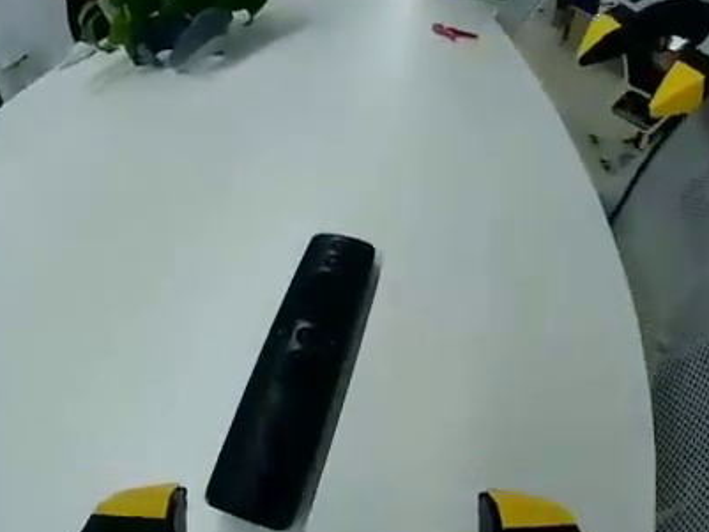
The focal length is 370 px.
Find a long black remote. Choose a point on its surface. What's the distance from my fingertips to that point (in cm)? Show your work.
Where the fingertips would meet: pixel (329, 451), depth ≈ 12.4 cm
Long black remote: pixel (264, 469), depth ≈ 13.7 cm
Forward = object depth - fingertip depth = 13.7 - 12.4 = 1.3 cm
Right of the fingertips ≈ -2.6 cm
Down from the fingertips ≈ 1.4 cm
Straight-line distance = √(forward² + right² + down²) = √(1.3² + (-2.6)² + 1.4²) = 3.2 cm
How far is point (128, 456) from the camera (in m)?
0.151
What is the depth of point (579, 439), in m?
0.153
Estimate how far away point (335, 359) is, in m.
0.169
